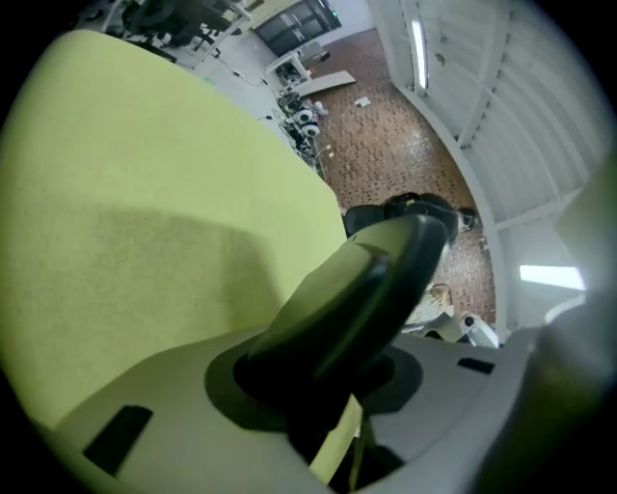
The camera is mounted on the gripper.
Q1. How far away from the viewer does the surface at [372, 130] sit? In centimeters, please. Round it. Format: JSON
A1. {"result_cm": 226}

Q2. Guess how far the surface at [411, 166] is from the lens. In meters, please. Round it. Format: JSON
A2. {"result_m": 1.94}

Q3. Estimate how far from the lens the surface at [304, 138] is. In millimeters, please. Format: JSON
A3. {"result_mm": 2264}

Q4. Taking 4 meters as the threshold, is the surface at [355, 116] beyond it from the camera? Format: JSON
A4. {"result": false}

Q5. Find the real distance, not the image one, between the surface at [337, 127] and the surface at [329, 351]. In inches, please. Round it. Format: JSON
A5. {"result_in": 147}

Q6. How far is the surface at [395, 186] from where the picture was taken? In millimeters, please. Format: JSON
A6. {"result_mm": 2061}

